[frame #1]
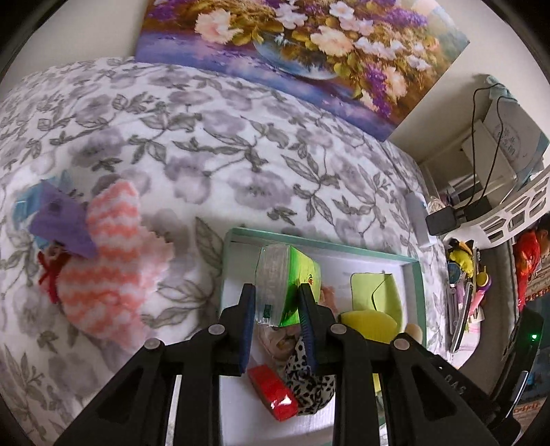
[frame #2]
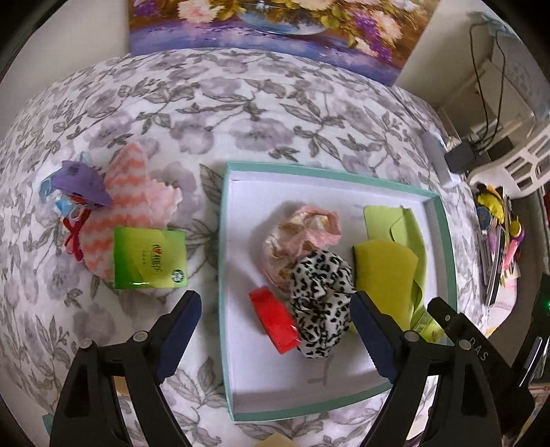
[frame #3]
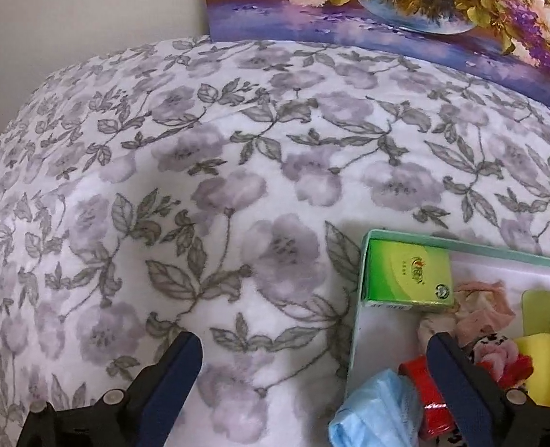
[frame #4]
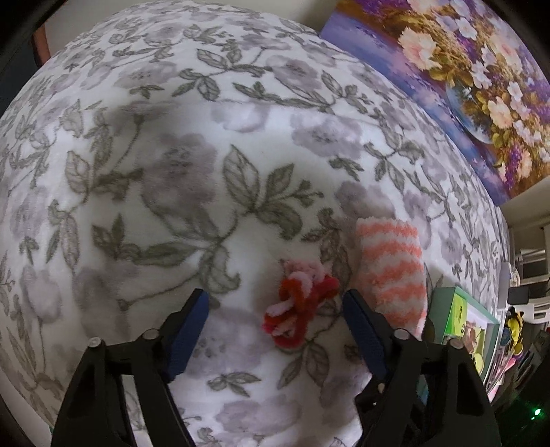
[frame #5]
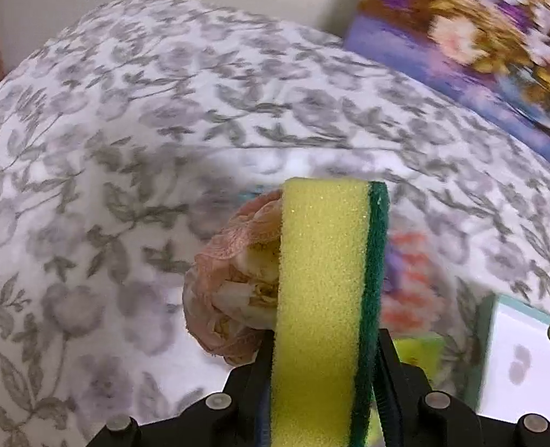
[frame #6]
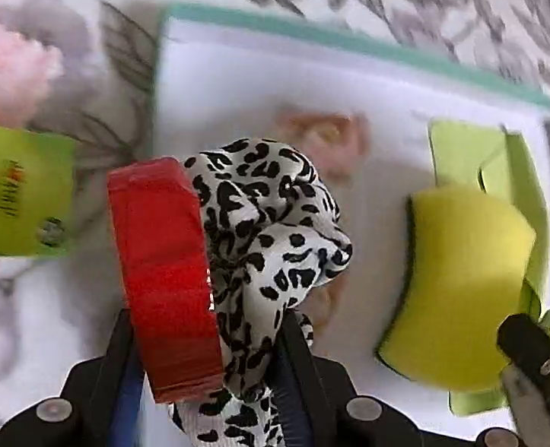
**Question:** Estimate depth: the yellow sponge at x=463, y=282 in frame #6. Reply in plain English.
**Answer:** The depth is 0.209 meters.

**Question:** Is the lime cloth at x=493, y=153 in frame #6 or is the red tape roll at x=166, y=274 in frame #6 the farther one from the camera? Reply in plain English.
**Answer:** The lime cloth, by depth.

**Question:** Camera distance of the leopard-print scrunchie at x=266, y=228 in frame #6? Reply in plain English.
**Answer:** Around 0.118 meters.

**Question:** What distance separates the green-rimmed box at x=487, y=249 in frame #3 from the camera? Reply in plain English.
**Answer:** The green-rimmed box at x=487, y=249 in frame #3 sits about 0.187 meters away.

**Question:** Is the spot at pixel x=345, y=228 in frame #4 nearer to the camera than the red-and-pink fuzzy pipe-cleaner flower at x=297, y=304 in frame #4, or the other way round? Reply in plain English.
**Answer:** The red-and-pink fuzzy pipe-cleaner flower at x=297, y=304 in frame #4.

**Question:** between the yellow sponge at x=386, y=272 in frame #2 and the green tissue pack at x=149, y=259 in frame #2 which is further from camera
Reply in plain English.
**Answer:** My answer is the yellow sponge.

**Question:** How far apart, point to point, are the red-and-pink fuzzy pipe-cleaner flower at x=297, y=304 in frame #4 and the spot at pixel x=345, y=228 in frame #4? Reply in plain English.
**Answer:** 0.079 meters

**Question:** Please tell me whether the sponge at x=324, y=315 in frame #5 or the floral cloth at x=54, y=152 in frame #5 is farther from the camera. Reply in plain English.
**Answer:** Probably the floral cloth.

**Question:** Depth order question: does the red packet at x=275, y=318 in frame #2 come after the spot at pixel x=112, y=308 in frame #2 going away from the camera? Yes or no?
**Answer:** no

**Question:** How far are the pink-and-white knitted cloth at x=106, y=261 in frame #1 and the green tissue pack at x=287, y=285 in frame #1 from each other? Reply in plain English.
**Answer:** It's about 0.132 meters.

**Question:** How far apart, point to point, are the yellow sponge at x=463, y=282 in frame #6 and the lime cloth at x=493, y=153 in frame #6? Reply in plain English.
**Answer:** ~0.109 meters

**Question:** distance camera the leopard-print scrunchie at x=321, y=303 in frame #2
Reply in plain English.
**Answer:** Roughly 0.144 meters.

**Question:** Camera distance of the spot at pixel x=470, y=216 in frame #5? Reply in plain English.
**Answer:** Somewhere near 0.334 meters.

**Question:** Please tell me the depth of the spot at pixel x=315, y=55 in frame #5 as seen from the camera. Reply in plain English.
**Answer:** Close to 0.447 meters.

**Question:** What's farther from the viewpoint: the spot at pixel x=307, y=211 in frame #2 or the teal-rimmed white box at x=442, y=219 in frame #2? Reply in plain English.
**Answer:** It's the teal-rimmed white box at x=442, y=219 in frame #2.

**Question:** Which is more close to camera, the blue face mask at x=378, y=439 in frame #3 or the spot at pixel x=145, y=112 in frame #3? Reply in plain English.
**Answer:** I'd say the blue face mask at x=378, y=439 in frame #3.

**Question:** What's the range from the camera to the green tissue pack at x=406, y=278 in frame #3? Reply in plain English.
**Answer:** The camera is 0.186 meters from the green tissue pack at x=406, y=278 in frame #3.

